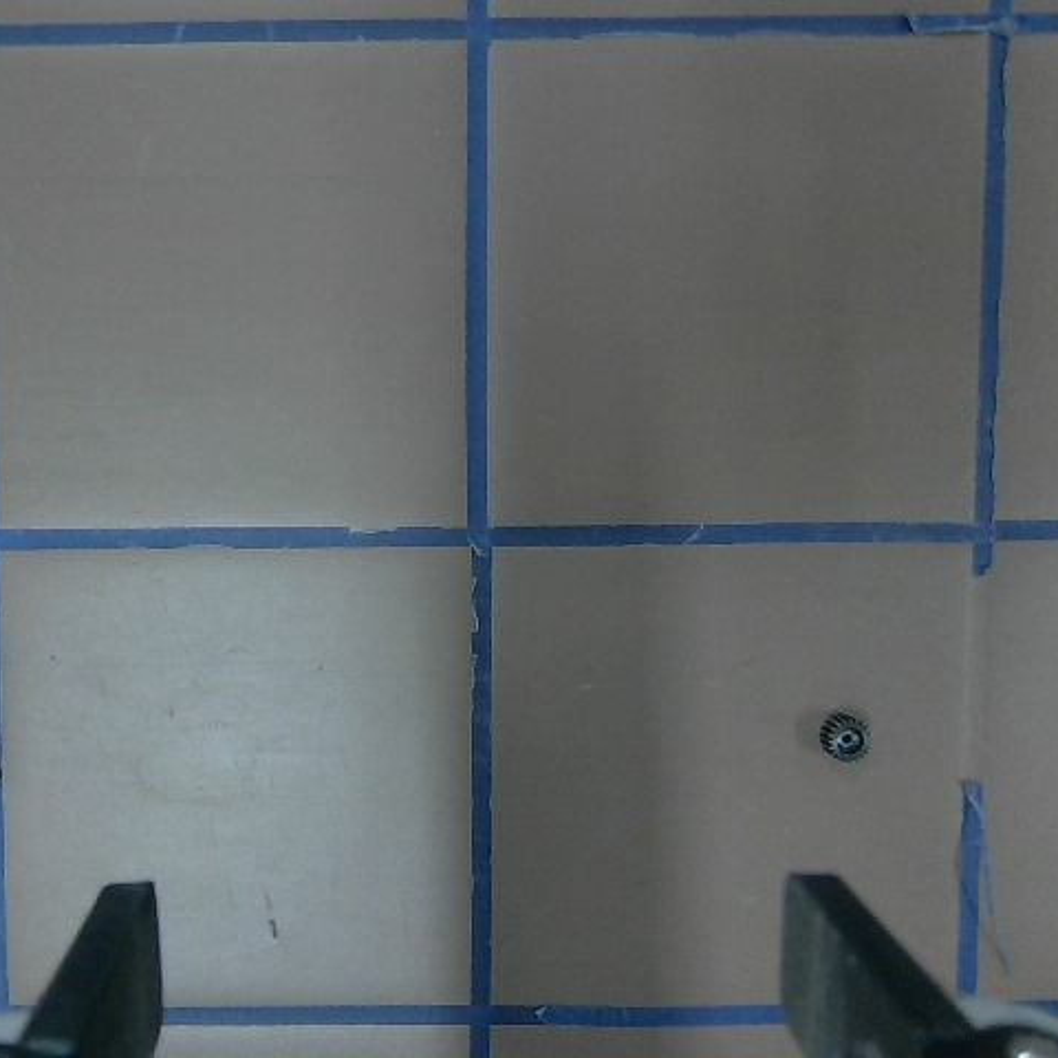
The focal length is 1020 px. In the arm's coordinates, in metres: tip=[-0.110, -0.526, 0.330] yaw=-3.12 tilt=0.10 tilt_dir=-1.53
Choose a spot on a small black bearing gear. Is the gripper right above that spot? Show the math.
Small black bearing gear: at (843, 732)
Going straight down, the gripper lands at: (418, 640)
Offset right in the image ≈ 0.203 m
Offset up in the image ≈ -0.047 m
Image right, in the arm's axes = (cos(yaw), sin(yaw)) = (cos(-3.12), sin(-3.12)) = (-1.000, -0.022)
Image up, in the arm's axes = (-sin(yaw), cos(yaw)) = (0.022, -1.000)
Move = offset right × image right + offset up × image up = 0.203 × (-1.000, -0.022) + (-0.047) × (0.022, -1.000) = (-0.204, 0.043) m
Goal = tip + move = (-0.110, -0.526) + (-0.204, 0.043) = (-0.314, -0.483) m
Distance to move = √((-0.204)² + 0.043²) = 0.208 m
Lined up (within 0.02 m)? 0.208 ≥ 0.02, so no
